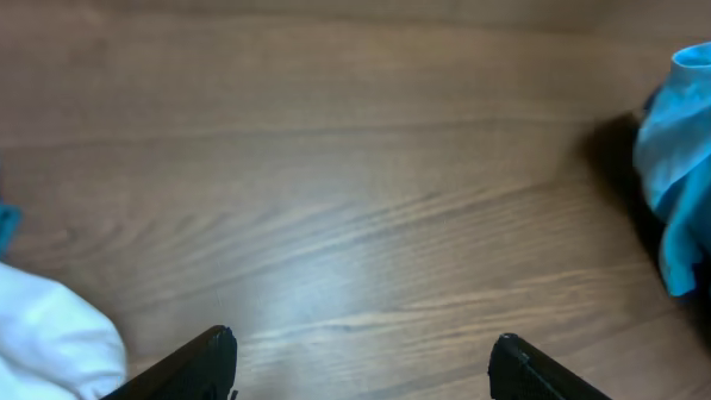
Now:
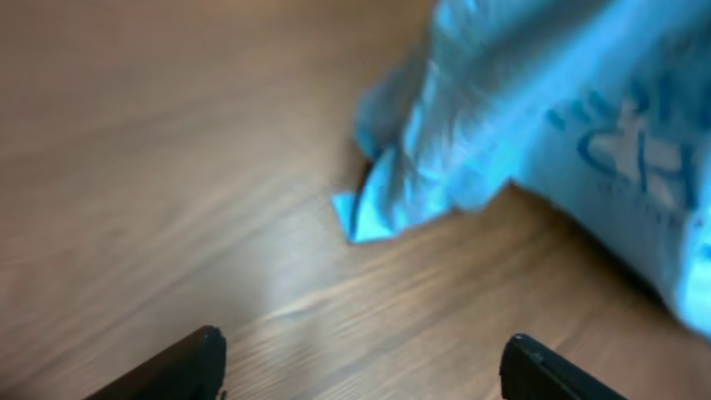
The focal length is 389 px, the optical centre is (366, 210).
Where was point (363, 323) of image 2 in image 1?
[404, 355]
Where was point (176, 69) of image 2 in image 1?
[307, 102]
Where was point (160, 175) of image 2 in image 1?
[272, 179]
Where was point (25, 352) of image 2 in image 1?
[130, 289]
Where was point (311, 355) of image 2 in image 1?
[352, 369]
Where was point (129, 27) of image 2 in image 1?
[281, 62]
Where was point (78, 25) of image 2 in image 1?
[245, 52]
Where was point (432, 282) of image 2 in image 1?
[472, 338]
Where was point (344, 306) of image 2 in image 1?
[391, 335]
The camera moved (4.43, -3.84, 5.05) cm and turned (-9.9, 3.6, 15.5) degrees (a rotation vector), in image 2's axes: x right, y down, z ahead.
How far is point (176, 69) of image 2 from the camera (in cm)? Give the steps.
Same point in image 1: (307, 102)
Lens distortion: small
With the camera's turn undone = (307, 102) rotated by (9.9, -3.6, -15.5) degrees = (239, 49)
Parallax in x = 239 − 176 = 63 px
Pixels from centre = 239 − 366 = -127 px
Depth = (focal length × move right − pixels from centre × move ahead) / parallax = (389 × 4.43 − (-127) × 5.05) / 63 = (1723.27 − (-641.35)) / 63 = 2364.62 / 63 = 37.5 cm
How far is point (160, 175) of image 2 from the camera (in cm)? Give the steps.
Same point in image 1: (272, 179)
Lens distortion: small
With the camera's turn undone = (272, 179) rotated by (9.9, -3.6, -15.5) degrees = (229, 141)
Parallax in x = 229 − 160 = 69 px
Pixels from centre = 229 − 366 = -137 px
Depth = (focal length × move right − pixels from centre × move ahead) / parallax = (389 × 4.43 − (-137) × 5.05) / 69 = (1723.27 − (-691.85)) / 69 = 2415.12 / 69 = 35.0 cm
